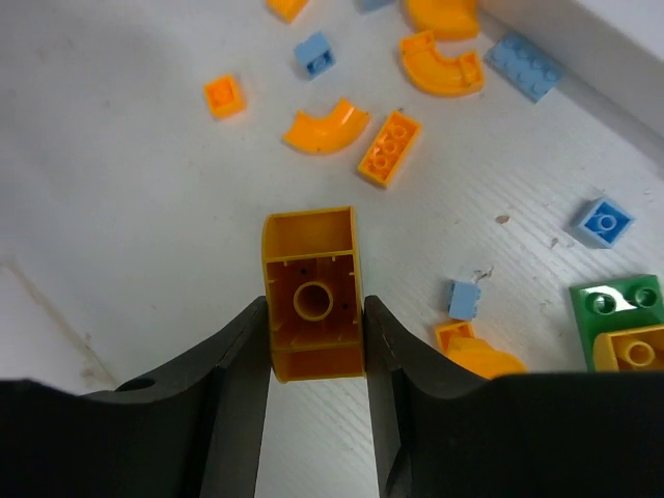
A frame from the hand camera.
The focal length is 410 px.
1. Can you estimate how long the orange brick is in millimeters? A rough figure will do. Spell it out.
Fifty-seven millimetres.
2. open gripper how much for the orange brick in millimeters? A rough figure will do. Spell it out.
Thirty-one millimetres.
3. Give the depth of the loose bricks relative to the camera. Measure in millimeters. A rough figure will do. Spell it out.
One hundred ninety-six millimetres.
4. Which one is farther, camera-wise: the orange brick or the table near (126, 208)?
The table.
